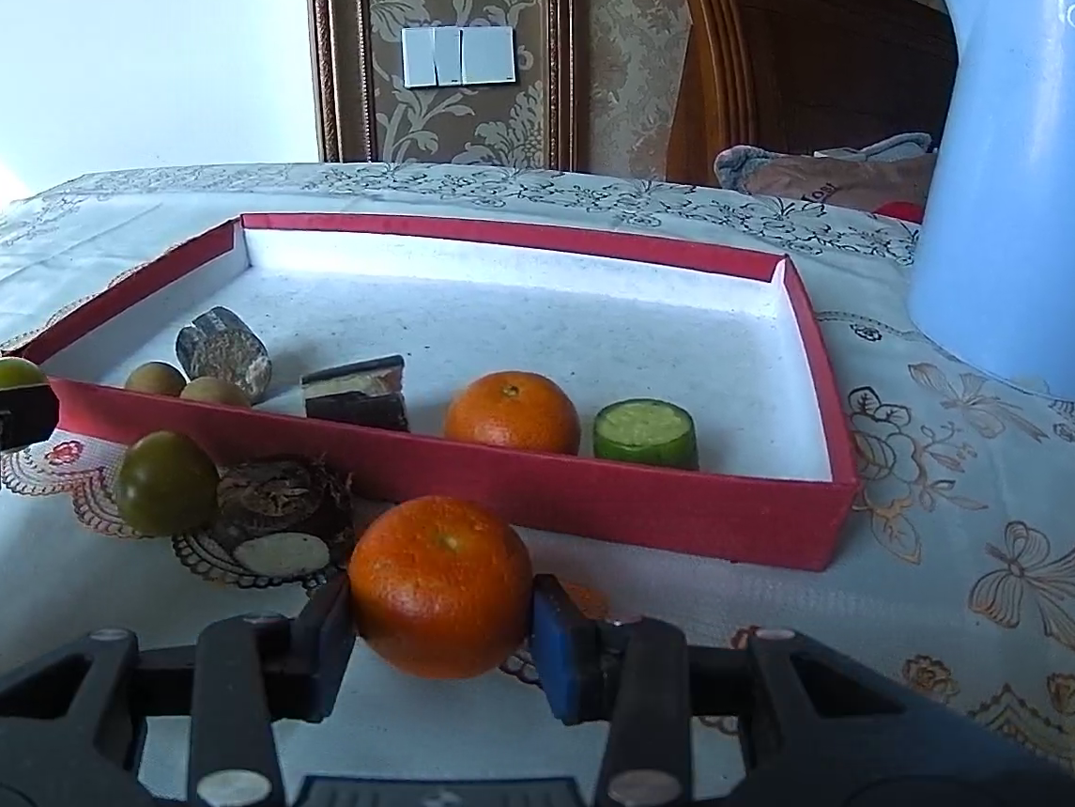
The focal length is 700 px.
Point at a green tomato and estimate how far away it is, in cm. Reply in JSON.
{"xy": [165, 481], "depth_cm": 20.4}
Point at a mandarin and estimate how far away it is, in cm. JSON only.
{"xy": [441, 575], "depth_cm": 12.7}
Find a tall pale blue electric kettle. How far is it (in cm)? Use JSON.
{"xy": [1010, 256], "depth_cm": 26.3}
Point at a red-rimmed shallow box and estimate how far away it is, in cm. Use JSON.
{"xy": [702, 329], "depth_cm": 31.7}
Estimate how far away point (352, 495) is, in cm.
22.5
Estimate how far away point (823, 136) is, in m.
1.143
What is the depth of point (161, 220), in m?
0.537
